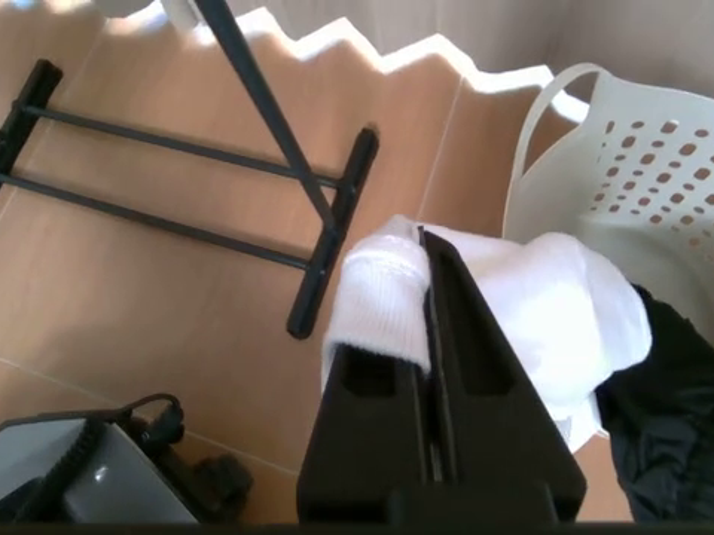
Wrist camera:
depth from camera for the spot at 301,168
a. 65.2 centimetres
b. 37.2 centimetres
a. 65.2 centimetres
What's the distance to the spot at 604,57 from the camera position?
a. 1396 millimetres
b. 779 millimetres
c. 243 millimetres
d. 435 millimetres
b. 779 millimetres
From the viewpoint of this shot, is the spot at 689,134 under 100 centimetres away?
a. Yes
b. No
a. Yes
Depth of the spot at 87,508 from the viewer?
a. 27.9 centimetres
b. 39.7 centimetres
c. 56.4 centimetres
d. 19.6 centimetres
c. 56.4 centimetres
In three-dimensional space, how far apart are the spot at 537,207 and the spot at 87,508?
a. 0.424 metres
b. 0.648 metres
b. 0.648 metres
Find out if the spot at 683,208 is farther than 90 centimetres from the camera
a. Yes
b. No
b. No
